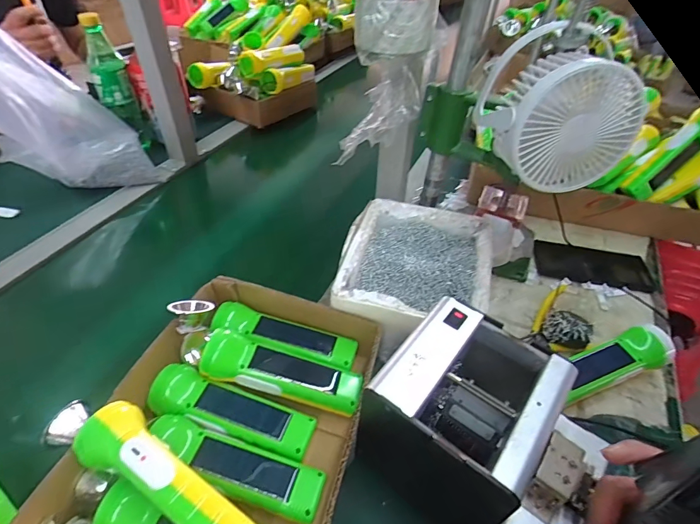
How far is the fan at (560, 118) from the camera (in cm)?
41.4
